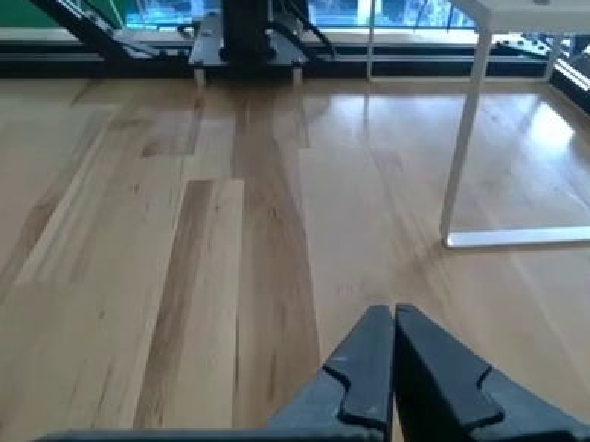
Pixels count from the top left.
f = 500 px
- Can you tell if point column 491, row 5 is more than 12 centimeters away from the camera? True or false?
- true
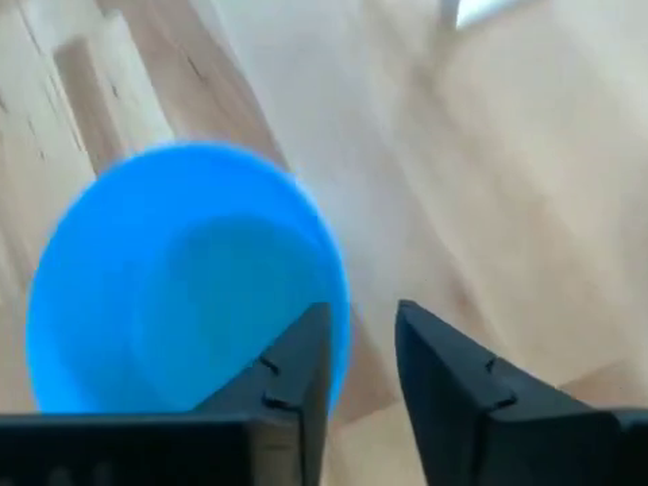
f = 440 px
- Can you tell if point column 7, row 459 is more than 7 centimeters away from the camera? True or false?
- false
